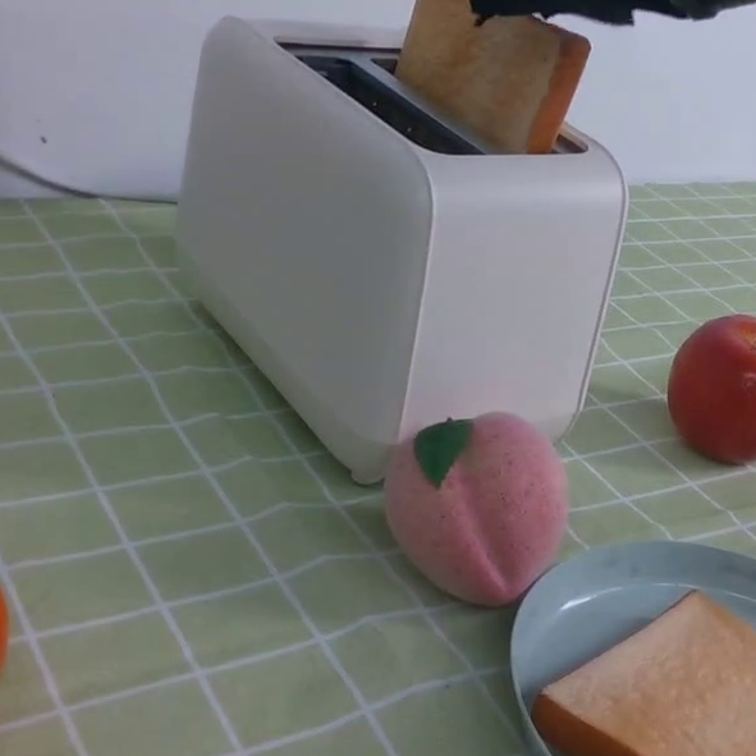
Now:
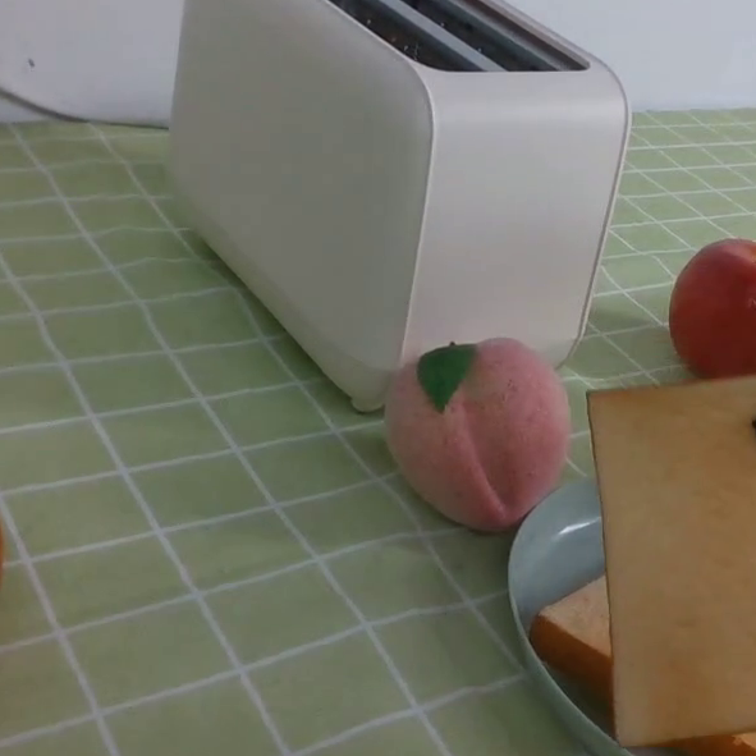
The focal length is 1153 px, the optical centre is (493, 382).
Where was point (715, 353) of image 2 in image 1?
[713, 432]
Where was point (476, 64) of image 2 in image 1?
[476, 147]
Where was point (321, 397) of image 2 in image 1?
[324, 470]
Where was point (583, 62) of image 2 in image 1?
[582, 144]
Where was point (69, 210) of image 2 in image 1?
[78, 284]
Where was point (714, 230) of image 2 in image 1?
[713, 302]
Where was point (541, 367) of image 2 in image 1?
[539, 441]
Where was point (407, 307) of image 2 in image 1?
[406, 382]
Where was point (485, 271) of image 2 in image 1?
[486, 347]
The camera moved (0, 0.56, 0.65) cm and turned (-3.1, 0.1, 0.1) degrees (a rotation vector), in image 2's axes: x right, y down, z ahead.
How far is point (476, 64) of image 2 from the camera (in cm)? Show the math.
In image 1: (476, 147)
Lens distortion: small
Corrected for the turn = (476, 147) rotated by (3.1, -0.1, -0.1) degrees = (473, 81)
Shift in y = 81 - 64 = 17 px
Pixels from centre = 81 - 382 = -301 px
Depth = (focal length * move down - pixels from centre * move ahead) / shift = (1153 * 0.56 - (-301) * 0.65) / 17 = (645.68 - (-195.65)) / 17 = 841.33 / 17 = 49.5 cm
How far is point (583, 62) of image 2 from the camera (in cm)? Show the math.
In image 1: (582, 144)
Lens distortion: small
Corrected for the turn = (582, 144) rotated by (3.1, -0.1, -0.1) degrees = (581, 78)
Shift in y = 78 - 62 = 16 px
Pixels from centre = 78 - 382 = -304 px
Depth = (focal length * move down - pixels from centre * move ahead) / shift = (1153 * 0.56 - (-304) * 0.65) / 16 = (645.68 - (-197.6)) / 16 = 843.28 / 16 = 52.7 cm
